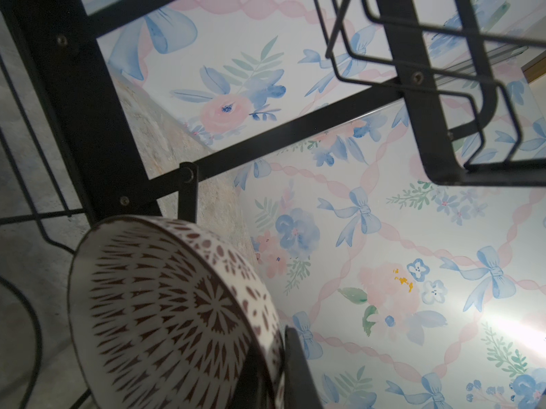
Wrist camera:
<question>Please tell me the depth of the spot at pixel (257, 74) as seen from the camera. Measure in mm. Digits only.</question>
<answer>416</answer>
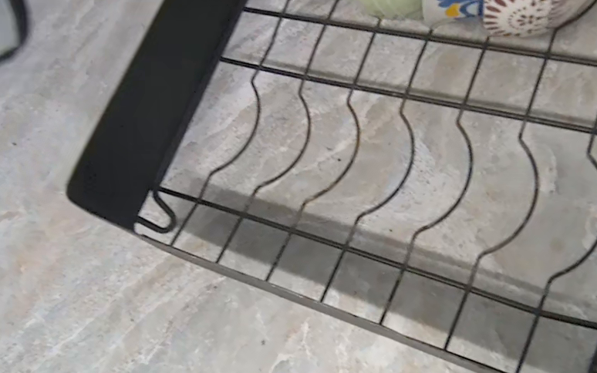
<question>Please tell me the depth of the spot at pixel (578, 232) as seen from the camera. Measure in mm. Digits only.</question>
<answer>245</answer>
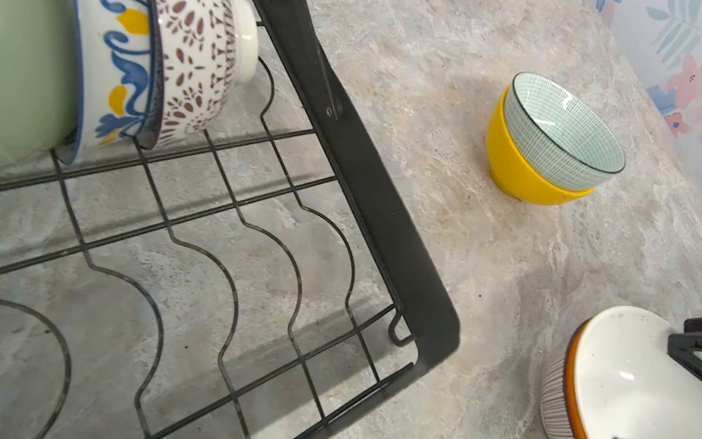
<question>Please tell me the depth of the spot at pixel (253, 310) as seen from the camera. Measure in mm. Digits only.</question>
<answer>234</answer>
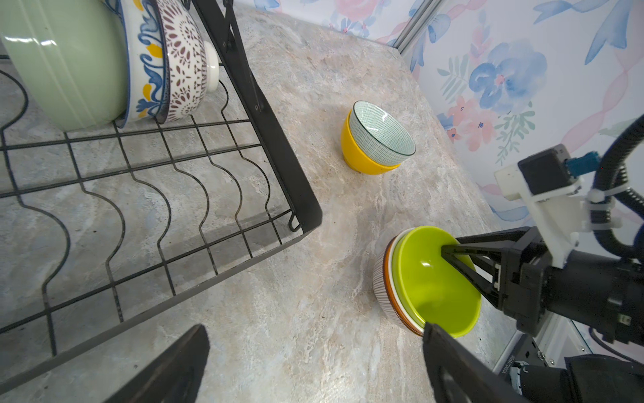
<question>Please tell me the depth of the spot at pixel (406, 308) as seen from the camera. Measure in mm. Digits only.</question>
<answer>229</answer>
